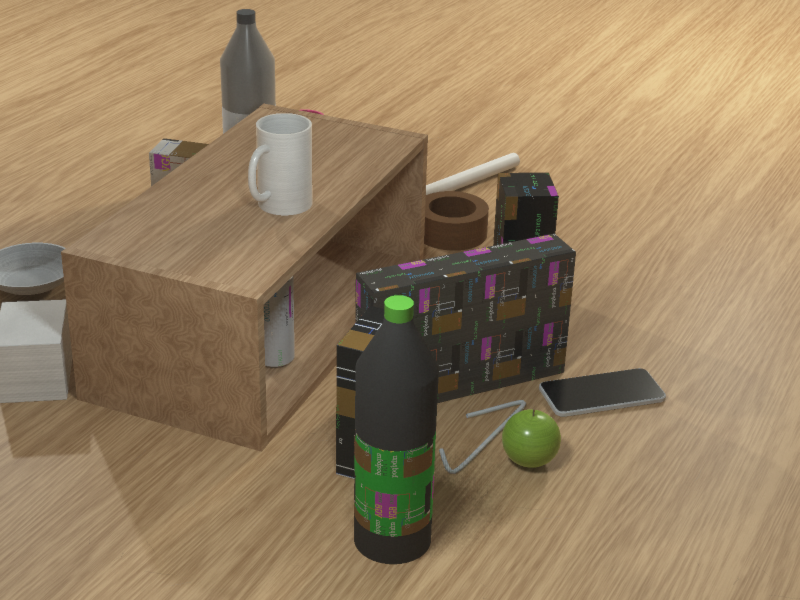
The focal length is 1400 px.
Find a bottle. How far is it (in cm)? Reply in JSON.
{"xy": [395, 439], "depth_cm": 146.5}
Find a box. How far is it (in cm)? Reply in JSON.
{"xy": [34, 351], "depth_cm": 176.9}
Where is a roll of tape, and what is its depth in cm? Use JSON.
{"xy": [455, 220], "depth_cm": 217.9}
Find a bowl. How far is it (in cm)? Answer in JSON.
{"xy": [30, 268], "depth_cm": 210.1}
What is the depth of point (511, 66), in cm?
290.4
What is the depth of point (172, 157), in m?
2.244
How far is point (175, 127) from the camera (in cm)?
258.6
